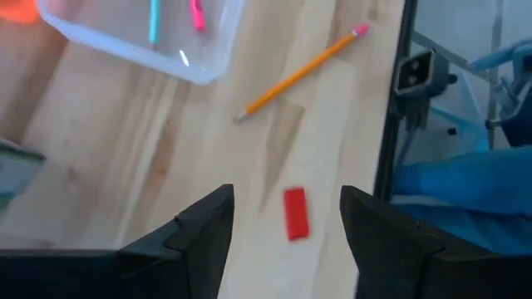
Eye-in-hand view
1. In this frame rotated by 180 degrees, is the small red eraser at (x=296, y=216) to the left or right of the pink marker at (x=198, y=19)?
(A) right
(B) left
B
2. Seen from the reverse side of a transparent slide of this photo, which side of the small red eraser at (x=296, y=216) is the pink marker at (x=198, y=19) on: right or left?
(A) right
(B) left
A
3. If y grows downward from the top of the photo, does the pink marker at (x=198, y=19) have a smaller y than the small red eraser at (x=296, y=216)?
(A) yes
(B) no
A
